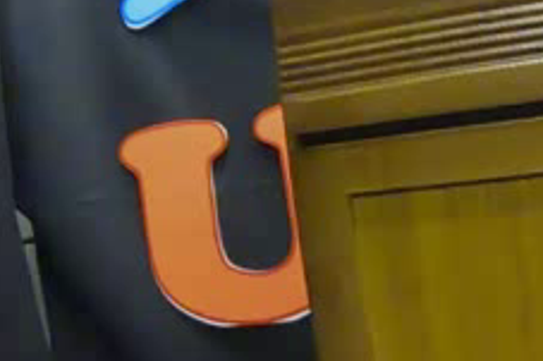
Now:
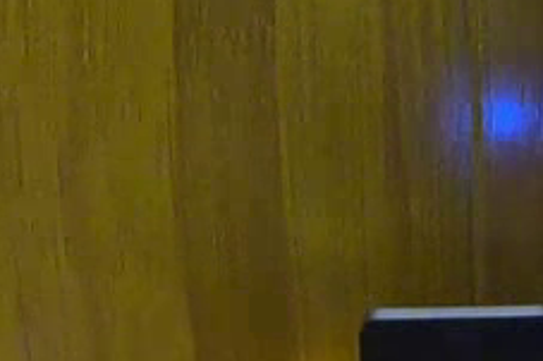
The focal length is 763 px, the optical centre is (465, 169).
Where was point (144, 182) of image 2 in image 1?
out of view
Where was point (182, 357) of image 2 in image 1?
out of view
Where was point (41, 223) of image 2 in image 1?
out of view
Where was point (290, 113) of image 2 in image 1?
out of view
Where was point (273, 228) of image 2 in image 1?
out of view
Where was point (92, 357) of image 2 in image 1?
out of view
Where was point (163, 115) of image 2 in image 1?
out of view
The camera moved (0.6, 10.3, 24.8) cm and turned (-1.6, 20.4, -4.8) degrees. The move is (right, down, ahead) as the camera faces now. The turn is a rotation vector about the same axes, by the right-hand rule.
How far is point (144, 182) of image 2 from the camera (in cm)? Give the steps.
Same point in image 1: out of view, so can't triangulate
Depth ~ 13.1 cm
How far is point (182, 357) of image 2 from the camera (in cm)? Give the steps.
Same point in image 1: out of view, so can't triangulate
Depth ~ 13.6 cm
